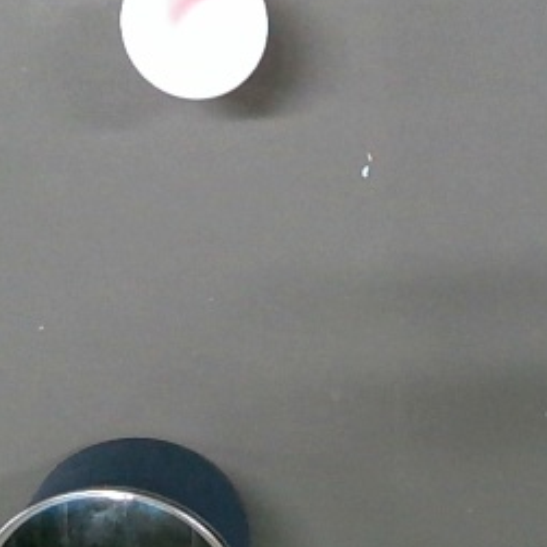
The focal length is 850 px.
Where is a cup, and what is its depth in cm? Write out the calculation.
Position in the image: (195, 25)
Edges: (120, 23), (266, 23)
Size in pixels = 266 - 120 = 146 px
Physical size ≈ 7.7 cm
Depth = focal length · physical size / size in pixels = 850 · 7.7 / 146 = 44.8 cm
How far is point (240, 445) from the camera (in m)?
0.59
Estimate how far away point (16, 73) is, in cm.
52.3
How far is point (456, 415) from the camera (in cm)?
58.4
